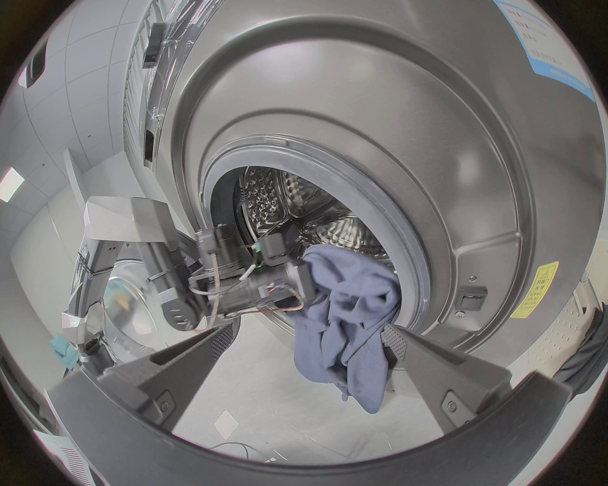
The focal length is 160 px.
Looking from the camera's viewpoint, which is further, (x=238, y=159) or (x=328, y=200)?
(x=328, y=200)

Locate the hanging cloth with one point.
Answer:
(343,329)

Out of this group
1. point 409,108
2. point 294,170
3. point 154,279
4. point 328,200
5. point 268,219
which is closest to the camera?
point 409,108

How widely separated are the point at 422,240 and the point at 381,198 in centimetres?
3.8

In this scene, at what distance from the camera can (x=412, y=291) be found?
4.24 inches

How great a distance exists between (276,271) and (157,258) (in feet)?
0.520

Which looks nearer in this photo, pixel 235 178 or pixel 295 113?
pixel 295 113

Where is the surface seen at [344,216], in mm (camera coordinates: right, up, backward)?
(119, 75, -470)

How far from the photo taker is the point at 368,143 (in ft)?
0.246

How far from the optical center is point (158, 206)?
0.171 metres

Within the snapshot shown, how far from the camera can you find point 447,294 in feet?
0.314

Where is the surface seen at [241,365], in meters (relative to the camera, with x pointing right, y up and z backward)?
(-0.273, -0.538, -0.583)

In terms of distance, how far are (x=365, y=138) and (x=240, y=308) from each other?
226mm

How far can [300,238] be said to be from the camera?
58.4cm

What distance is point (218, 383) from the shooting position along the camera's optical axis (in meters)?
0.524

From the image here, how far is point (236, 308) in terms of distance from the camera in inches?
7.92

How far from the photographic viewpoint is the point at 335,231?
1.699ft

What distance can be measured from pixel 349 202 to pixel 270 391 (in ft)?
2.220
